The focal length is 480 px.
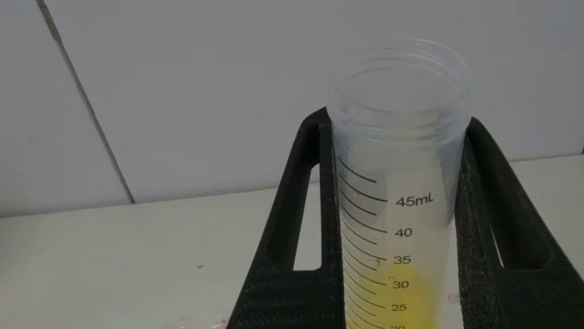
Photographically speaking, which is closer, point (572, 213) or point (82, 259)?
point (572, 213)

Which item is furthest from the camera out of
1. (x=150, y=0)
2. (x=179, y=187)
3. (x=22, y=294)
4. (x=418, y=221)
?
(x=179, y=187)

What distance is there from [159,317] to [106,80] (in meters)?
0.175

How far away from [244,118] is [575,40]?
0.866 feet

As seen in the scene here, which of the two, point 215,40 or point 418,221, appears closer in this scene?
point 418,221

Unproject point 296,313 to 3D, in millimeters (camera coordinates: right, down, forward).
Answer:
(1, 23, 75)

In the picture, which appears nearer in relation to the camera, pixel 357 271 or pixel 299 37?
pixel 357 271

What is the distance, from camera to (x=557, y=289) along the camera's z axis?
0.230 ft

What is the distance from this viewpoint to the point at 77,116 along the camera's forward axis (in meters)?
0.389

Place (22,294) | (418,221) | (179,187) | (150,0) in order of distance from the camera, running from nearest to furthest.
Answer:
(418,221)
(150,0)
(22,294)
(179,187)

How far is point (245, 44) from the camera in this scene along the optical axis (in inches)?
13.70

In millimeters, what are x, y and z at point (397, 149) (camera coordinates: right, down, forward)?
(23, -3, 101)

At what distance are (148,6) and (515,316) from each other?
323 millimetres

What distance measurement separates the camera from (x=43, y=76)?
0.368 metres

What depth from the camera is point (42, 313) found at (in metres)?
0.358

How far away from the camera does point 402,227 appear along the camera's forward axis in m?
0.113

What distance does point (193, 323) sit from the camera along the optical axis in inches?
12.98

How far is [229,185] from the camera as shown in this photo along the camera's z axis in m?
0.428

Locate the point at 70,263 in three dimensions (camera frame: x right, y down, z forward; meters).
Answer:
(-0.168, 0.076, 0.393)

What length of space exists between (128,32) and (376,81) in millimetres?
274

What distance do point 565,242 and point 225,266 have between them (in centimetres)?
25.0

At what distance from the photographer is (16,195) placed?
1.441 feet

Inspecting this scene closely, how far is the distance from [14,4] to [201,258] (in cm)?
21.6
